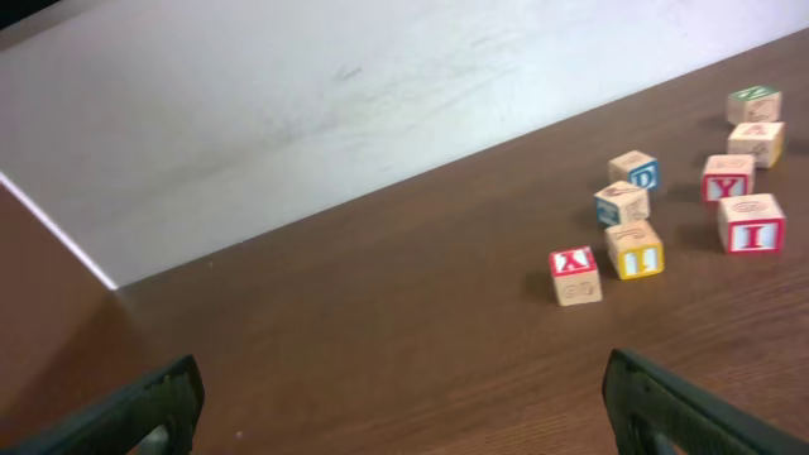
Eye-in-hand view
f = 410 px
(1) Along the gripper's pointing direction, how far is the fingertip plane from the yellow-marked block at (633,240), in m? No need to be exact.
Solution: 0.20 m
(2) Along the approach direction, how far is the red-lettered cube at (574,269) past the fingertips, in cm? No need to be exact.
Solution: 19 cm
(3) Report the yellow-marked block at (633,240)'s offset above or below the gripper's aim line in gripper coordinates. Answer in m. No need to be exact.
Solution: Down 0.07 m
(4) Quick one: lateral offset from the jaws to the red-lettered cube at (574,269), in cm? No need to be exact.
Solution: Right 12 cm
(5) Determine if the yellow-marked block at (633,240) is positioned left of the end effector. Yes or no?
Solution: No
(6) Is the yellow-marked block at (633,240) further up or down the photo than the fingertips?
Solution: Up
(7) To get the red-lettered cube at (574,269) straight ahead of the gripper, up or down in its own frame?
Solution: Down
